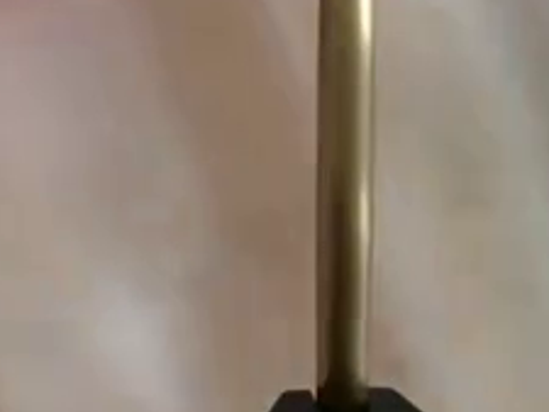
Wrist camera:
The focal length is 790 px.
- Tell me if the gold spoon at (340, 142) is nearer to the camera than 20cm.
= yes
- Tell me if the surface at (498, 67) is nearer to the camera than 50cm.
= yes
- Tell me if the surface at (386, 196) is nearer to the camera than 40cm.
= yes
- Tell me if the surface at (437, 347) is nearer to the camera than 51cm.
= yes
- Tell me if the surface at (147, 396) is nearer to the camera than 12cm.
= no
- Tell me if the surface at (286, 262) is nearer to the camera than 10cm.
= no
